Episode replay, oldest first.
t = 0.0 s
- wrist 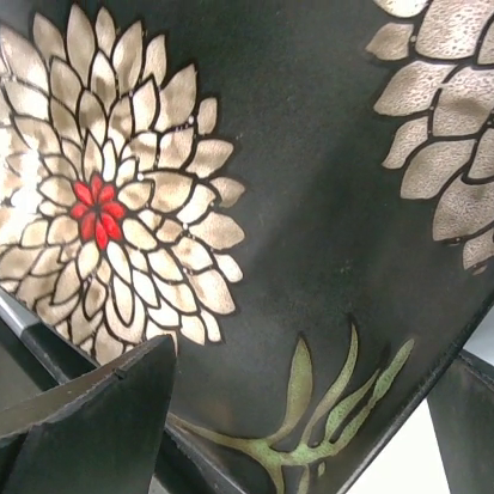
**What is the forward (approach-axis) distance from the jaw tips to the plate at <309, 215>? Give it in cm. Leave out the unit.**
3.4

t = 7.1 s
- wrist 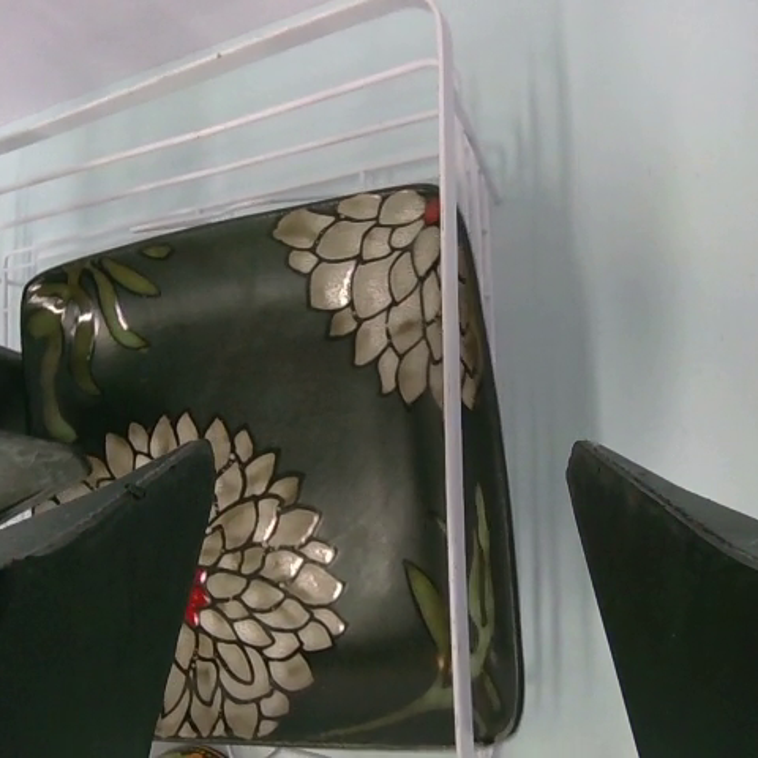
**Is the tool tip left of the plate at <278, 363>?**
No

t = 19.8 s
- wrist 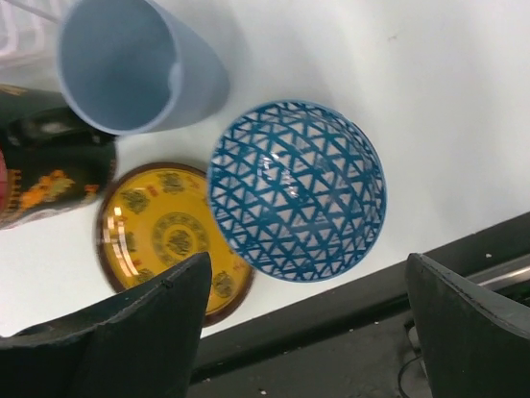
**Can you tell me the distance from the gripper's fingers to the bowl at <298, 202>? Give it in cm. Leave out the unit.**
12.9

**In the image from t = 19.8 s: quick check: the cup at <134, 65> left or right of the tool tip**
left

